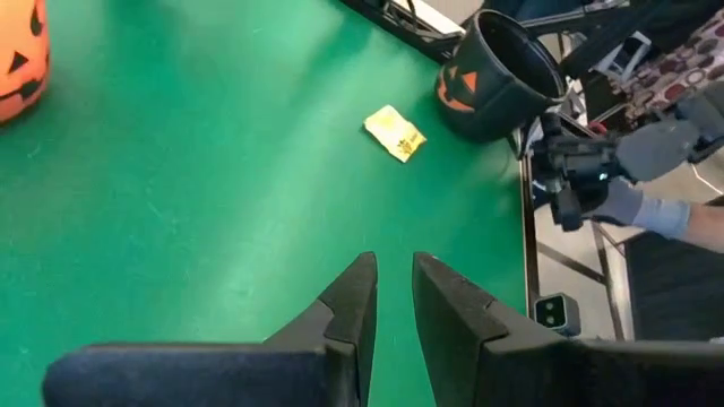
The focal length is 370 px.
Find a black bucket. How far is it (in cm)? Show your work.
Pixel: (501, 83)
Edge pixels: (466, 35), (521, 125)
Size in pixels = sqrt((521 - 466)^2 + (125 - 35)^2) = 105 px
Physical size ≈ 15.0 cm
Depth = focal length * physical size / size in pixels = 370 * 15.0 / 105 = 52.9 cm
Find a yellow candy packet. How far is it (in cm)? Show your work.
Pixel: (393, 130)
Edge pixels: (376, 113), (414, 151)
Size in pixels = sqrt((414 - 376)^2 + (151 - 113)^2) = 54 px
Physical size ≈ 7.7 cm
Depth = focal length * physical size / size in pixels = 370 * 7.7 / 54 = 52.8 cm
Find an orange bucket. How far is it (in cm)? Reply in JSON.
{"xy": [24, 29], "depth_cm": 25.2}
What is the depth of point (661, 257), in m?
1.93
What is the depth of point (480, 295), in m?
0.08
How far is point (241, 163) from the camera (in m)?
0.39
